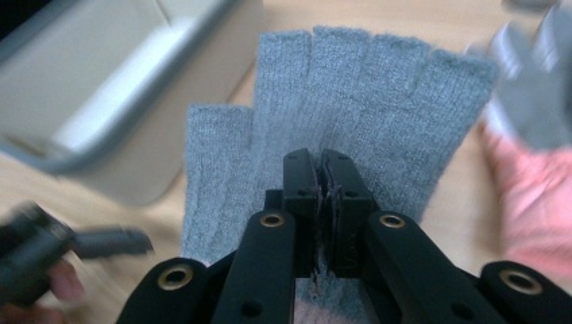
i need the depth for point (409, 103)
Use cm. 10.3 cm
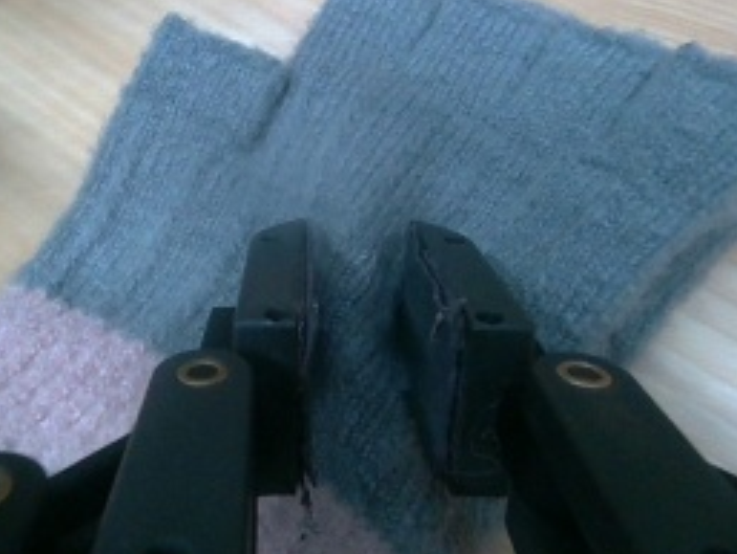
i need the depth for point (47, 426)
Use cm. 9.7 cm
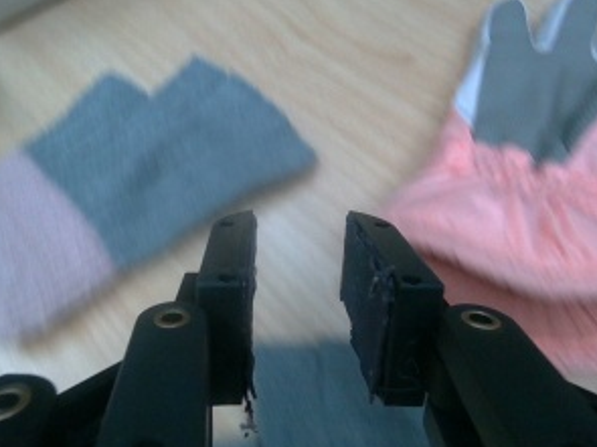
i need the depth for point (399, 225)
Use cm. 15.2 cm
